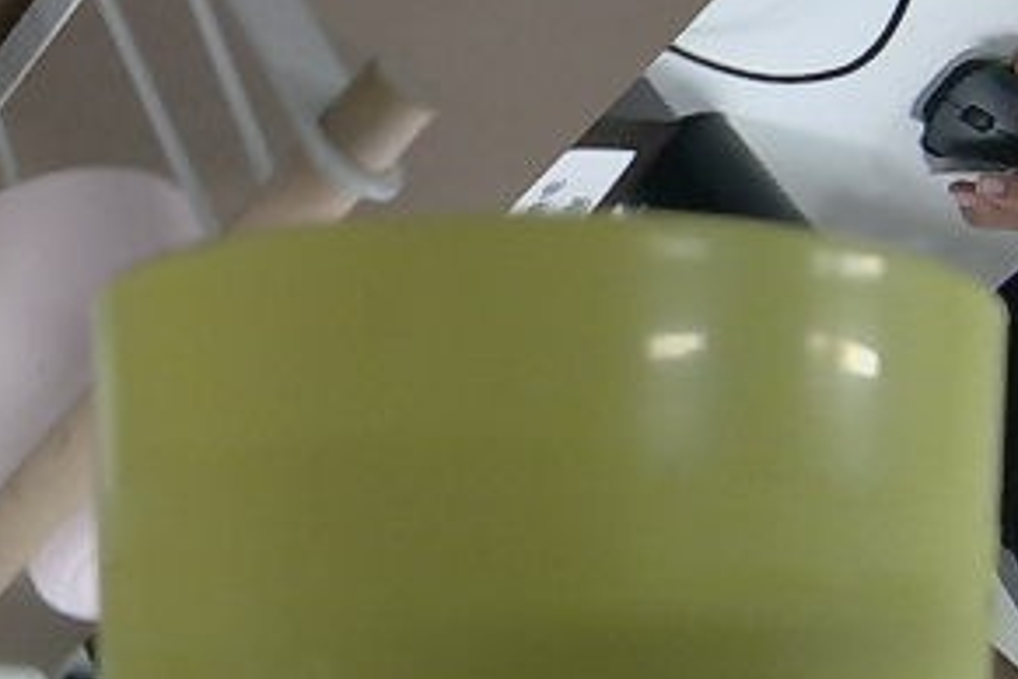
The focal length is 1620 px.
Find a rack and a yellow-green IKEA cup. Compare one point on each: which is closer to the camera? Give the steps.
Rack: pixel (344, 127), depth ≈ 25.0 cm
Yellow-green IKEA cup: pixel (554, 551), depth ≈ 10.7 cm
Compare the depths: 10.7 < 25.0
Closer: yellow-green IKEA cup
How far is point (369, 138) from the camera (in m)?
0.250
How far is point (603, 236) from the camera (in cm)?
10.7
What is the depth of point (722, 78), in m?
0.803
